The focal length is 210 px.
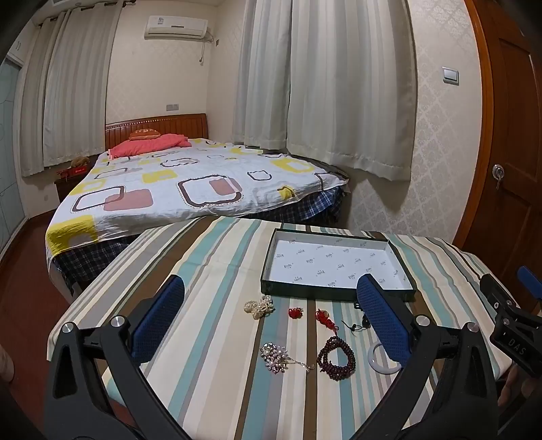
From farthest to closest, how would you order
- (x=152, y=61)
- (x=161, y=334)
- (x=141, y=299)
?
(x=152, y=61), (x=141, y=299), (x=161, y=334)

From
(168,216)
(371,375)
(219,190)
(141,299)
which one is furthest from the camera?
(219,190)

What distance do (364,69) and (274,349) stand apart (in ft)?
4.169

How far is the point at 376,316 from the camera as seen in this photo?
85 millimetres

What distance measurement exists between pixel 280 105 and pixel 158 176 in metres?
0.983

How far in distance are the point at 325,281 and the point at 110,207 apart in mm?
706

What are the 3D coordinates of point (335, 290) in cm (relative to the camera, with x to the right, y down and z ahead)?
(12.2, 13.6, 36.6)

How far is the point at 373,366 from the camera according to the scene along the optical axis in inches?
9.35

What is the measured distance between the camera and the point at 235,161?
1.277 m

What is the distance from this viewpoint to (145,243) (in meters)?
0.513

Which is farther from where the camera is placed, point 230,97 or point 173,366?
point 230,97

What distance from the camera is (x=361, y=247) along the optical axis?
0.552 metres

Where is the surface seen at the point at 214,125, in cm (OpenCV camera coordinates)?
(-75.0, -123.4, 250.8)

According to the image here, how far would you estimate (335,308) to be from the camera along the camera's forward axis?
14.24 inches

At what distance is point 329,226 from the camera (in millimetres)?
1366

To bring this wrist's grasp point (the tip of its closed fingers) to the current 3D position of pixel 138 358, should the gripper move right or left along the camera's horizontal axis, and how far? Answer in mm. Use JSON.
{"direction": "left", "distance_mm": 52}

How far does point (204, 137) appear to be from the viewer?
8.618 ft

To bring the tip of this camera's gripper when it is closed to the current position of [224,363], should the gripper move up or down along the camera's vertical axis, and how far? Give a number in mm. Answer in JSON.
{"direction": "down", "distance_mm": 180}

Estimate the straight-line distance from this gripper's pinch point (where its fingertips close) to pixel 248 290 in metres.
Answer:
0.293

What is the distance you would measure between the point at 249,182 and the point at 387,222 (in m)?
0.794

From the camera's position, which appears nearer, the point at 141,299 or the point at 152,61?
the point at 141,299

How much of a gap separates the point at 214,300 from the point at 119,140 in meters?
2.569

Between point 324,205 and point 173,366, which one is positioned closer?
point 173,366

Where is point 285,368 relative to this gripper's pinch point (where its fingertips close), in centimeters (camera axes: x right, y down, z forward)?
(2.1, 18.6, 11.7)

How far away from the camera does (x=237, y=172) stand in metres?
1.027

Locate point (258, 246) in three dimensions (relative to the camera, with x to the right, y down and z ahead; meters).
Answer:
(-0.032, 0.074, 0.548)
